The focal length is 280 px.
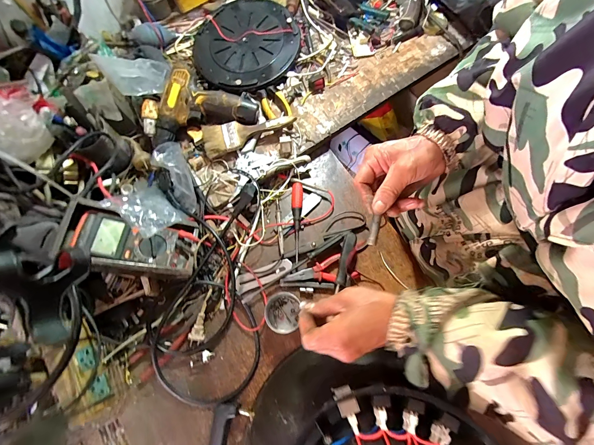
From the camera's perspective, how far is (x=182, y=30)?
0.735m

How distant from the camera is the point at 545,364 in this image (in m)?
0.255

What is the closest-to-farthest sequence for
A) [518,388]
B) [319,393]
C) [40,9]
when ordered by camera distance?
[518,388], [319,393], [40,9]

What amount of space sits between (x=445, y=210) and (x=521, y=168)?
16.8cm

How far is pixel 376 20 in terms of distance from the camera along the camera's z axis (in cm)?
72.6

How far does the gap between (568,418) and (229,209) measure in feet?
1.768

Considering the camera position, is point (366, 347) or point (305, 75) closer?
point (366, 347)

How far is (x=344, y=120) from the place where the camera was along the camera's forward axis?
0.627 metres

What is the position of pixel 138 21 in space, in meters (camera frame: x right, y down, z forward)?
(-0.401, -0.508, 0.718)

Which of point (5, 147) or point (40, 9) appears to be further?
point (40, 9)

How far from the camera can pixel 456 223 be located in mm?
376

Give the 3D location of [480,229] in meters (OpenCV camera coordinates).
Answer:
(0.226, 0.009, 0.348)

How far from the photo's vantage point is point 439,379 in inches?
12.39

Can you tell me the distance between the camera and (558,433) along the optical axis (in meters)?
0.253

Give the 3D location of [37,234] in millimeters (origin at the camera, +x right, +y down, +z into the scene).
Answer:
(-409, 18, 448)

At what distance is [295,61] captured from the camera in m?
0.659

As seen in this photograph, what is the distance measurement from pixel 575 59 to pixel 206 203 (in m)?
0.535

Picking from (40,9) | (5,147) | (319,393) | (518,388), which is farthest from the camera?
(40,9)

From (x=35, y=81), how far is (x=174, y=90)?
0.291 m

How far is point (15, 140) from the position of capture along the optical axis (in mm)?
443

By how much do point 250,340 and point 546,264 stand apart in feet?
1.431

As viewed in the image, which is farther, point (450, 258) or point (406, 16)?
point (406, 16)

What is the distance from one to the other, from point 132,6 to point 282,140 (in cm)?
56.6
